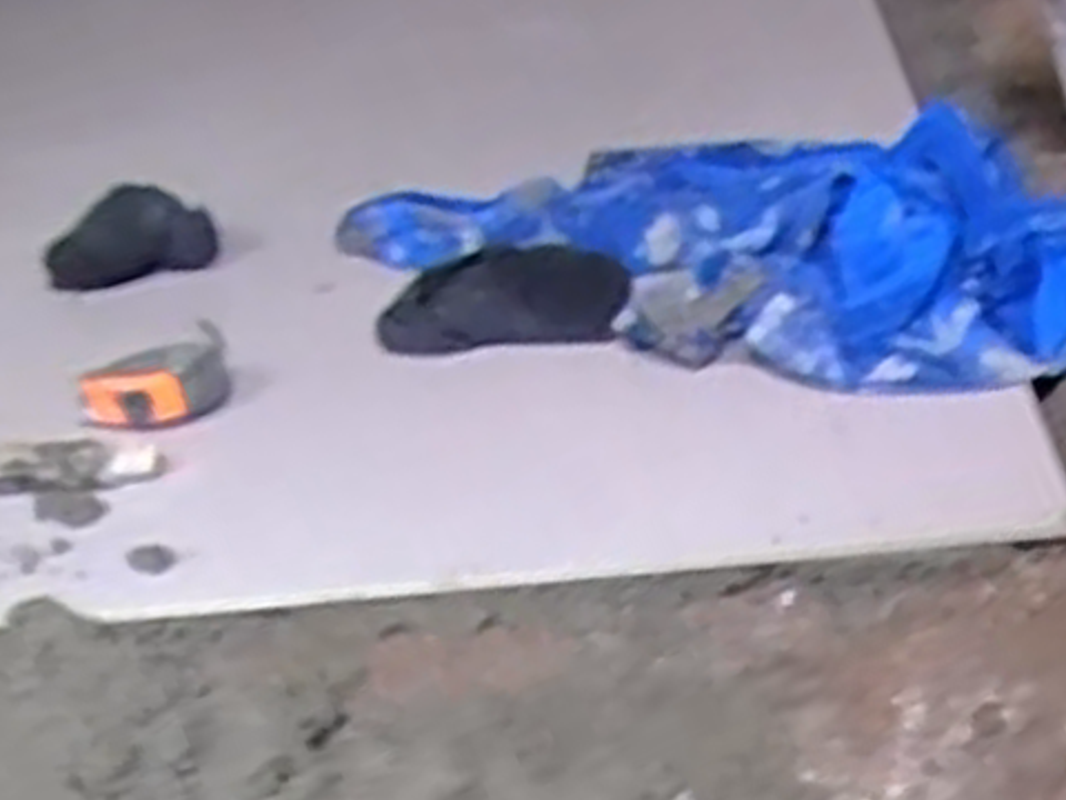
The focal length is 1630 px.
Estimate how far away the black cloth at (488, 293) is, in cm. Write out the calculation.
Endpoints: (382, 310), (631, 290)
Real size ≈ 15.5 cm
Apparent size = sqrt((631 - 382)^2 + (310 - 290)^2) = 250 px
Depth = focal length * real size / apparent size = 1630 * 15.5 / 250 = 101.1 cm
